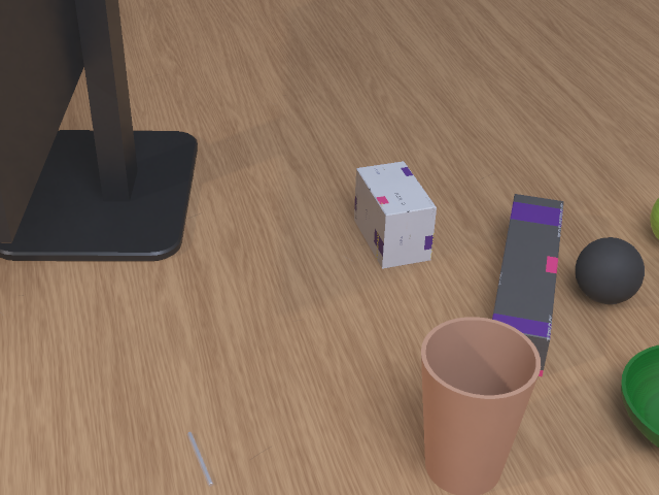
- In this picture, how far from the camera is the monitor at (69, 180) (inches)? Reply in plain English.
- Maybe 36.8 inches.
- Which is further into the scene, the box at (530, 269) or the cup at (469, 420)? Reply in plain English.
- It's the box.
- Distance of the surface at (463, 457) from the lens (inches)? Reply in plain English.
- 24.4 inches, roughly.
